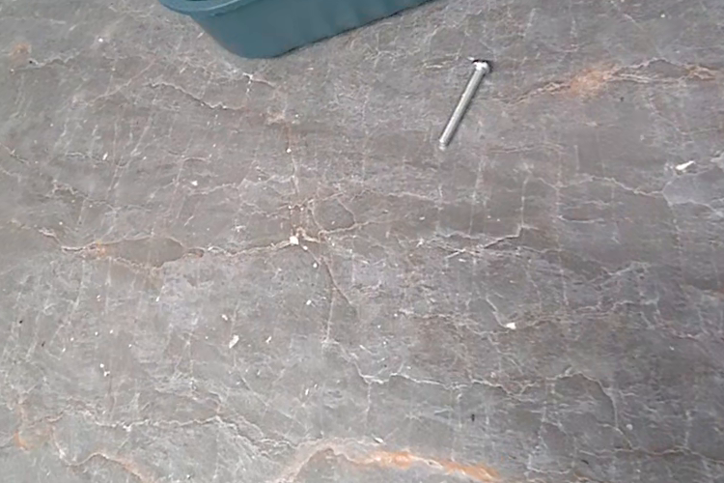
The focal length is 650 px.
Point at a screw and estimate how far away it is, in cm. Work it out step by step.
Position in the image: (481, 68)
Edges: (445, 148), (484, 60)
Span in the image = sqrt((484 - 445)**2 + (148 - 60)**2) = 96 px
True span ~ 4.5 cm
Distance from the camera = focal length * true span / span in the image = 650 * 4.5 / 96 = 30.5 cm
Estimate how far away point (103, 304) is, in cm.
35.3
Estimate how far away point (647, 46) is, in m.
0.294
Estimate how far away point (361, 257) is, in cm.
30.8
